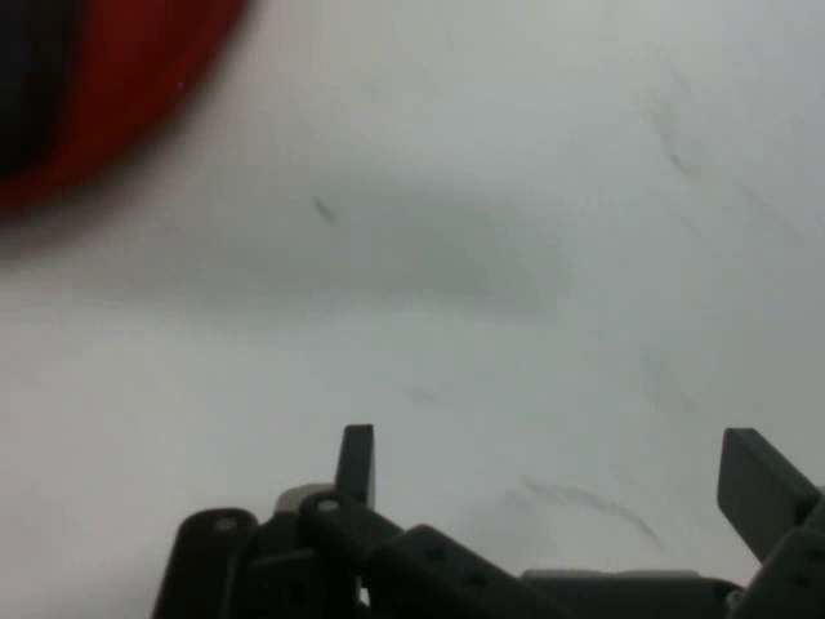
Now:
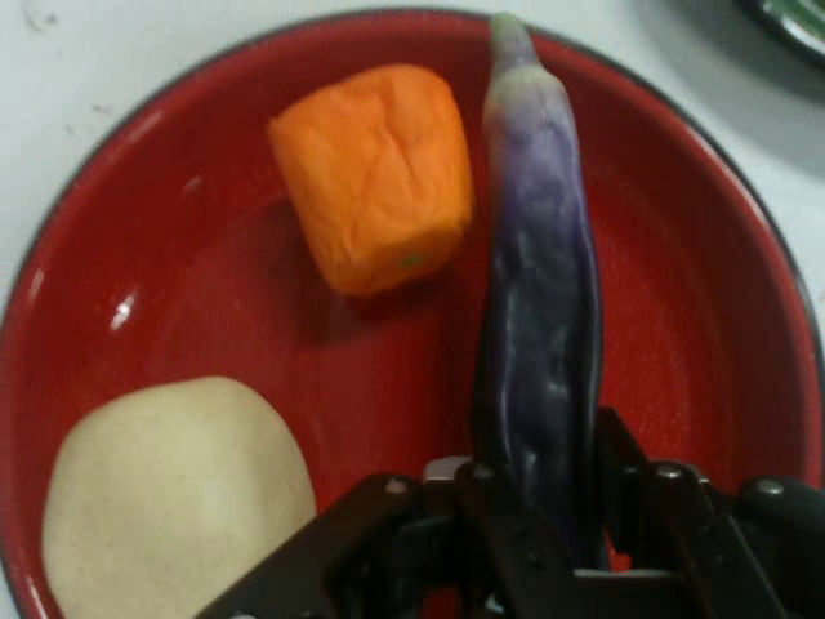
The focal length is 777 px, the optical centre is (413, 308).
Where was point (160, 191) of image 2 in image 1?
out of view
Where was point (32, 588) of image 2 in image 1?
out of view
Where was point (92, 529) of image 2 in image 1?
out of view
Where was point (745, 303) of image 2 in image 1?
out of view
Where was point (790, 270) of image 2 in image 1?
out of view
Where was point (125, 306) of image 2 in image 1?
out of view
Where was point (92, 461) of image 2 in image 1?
out of view
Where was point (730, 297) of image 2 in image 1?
out of view
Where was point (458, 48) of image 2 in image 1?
out of view
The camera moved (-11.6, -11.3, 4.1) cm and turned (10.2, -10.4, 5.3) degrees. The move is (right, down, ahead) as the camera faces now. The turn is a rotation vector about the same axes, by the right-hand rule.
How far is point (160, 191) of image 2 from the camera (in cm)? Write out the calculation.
In image 1: out of view, so can't triangulate
Depth ≈ 26.3 cm
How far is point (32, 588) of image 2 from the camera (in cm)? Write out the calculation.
In image 1: out of view, so can't triangulate
Depth ≈ 22.5 cm
